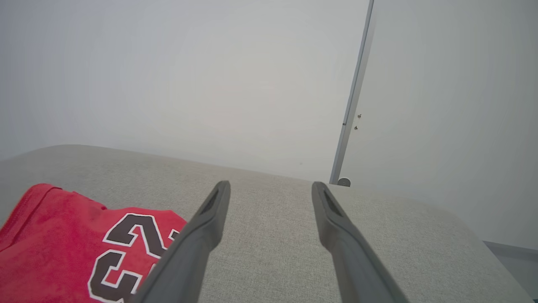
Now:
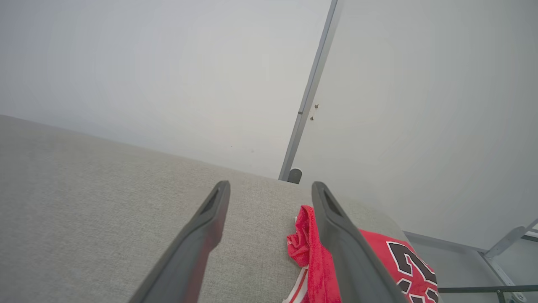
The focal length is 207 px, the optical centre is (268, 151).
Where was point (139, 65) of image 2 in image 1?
[203, 97]
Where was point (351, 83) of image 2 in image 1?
[391, 91]
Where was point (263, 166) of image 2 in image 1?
[312, 177]
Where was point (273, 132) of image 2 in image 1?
[320, 143]
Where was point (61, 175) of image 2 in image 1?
[160, 182]
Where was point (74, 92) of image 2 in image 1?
[152, 124]
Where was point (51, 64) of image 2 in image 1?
[135, 104]
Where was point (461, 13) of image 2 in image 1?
[493, 12]
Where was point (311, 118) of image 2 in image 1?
[355, 128]
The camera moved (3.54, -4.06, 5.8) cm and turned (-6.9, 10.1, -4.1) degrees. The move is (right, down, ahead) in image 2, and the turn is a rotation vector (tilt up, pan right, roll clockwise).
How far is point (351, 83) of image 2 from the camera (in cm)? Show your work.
Same point in image 1: (391, 91)
Lens distortion: small
Without the rotation = (391, 91) rotated by (6.9, -10.1, 4.1) degrees = (354, 77)
Disparity in y = 77 - 83 = -6 px, too small to triangulate
Depth by eye ~ 59.2 cm
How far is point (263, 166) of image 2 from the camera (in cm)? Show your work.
Same point in image 1: (312, 177)
Lens distortion: small
Without the rotation = (312, 177) rotated by (6.9, -10.1, 4.1) degrees = (274, 153)
Disparity in y = 153 - 166 = -13 px
Pixels from centre = 153 - 151 = 2 px
Depth = (focal length * move down - pixels from centre * move ahead) / disparity = (207 * (-4.06) - 2 * 5.8) / (-13) = (-840.42 - 11.6) / (-13) = -852.02 / (-13) = 65.5 cm
